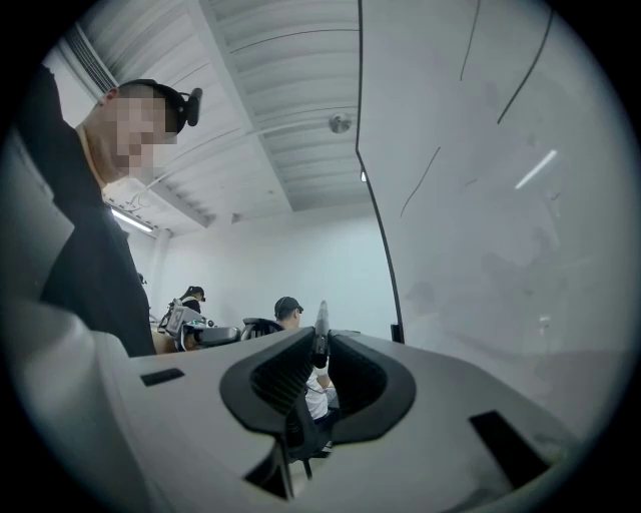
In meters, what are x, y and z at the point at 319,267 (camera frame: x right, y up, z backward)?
(-0.019, -0.185, -2.188)

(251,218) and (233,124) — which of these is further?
(251,218)

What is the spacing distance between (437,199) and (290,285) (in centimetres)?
213.9

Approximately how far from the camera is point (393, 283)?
320 mm

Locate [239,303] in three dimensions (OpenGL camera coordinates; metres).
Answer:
(-1.266, -0.760, -2.130)

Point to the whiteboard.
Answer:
(480, 200)

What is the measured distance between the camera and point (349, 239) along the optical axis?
2280mm

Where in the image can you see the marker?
(321,325)

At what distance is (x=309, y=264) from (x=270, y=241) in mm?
765

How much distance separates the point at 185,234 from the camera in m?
2.727

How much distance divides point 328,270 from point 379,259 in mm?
770

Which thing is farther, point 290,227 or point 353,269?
point 290,227

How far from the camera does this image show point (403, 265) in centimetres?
26.7

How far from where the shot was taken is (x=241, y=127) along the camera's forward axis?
120.2 cm

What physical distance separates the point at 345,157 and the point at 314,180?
566mm

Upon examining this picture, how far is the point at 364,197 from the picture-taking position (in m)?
2.500

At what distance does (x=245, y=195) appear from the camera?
2225 millimetres

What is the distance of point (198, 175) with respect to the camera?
166.1cm

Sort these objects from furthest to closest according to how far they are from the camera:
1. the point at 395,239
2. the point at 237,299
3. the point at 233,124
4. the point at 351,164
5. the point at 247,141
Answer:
the point at 237,299
the point at 351,164
the point at 247,141
the point at 233,124
the point at 395,239
